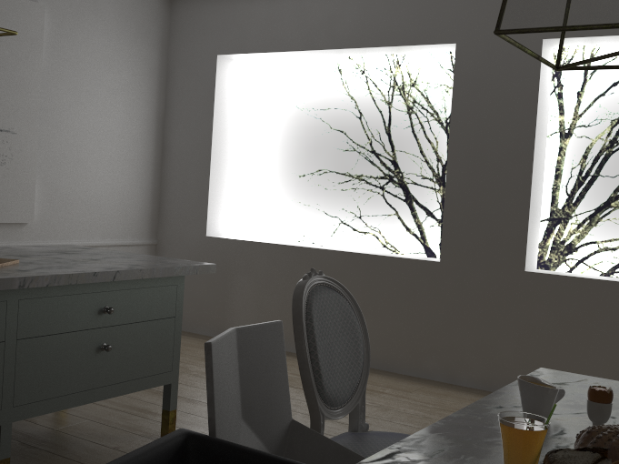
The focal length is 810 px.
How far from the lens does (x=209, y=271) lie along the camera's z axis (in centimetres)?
326

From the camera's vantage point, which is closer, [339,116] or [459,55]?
[459,55]

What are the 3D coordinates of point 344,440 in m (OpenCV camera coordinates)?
(0.09, 0.56, 2.17)

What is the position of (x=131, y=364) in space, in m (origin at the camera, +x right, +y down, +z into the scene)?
(-0.68, 0.50, 3.05)

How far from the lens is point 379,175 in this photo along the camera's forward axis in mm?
5365

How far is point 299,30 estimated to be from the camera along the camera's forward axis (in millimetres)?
5202

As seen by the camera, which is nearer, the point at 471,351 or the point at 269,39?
the point at 471,351

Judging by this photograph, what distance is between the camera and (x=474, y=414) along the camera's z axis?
1.78 metres

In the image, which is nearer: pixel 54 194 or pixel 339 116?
pixel 54 194

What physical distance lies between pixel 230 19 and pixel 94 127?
1187 mm

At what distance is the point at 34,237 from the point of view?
16.1ft

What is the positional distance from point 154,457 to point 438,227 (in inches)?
156

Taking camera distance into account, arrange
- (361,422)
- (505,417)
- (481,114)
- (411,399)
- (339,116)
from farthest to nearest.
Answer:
(339,116), (481,114), (411,399), (361,422), (505,417)

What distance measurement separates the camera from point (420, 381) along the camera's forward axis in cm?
466

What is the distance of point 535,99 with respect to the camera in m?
4.42

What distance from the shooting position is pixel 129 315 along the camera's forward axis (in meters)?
3.02

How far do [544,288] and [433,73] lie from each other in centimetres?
159

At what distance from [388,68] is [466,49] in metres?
0.80

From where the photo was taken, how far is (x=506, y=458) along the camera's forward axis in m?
1.14

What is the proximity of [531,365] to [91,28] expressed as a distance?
339 cm

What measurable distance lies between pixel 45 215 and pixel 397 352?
2.32 m

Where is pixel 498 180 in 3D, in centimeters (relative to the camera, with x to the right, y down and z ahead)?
(105, -29, 453)

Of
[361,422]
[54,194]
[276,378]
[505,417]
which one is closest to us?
[505,417]
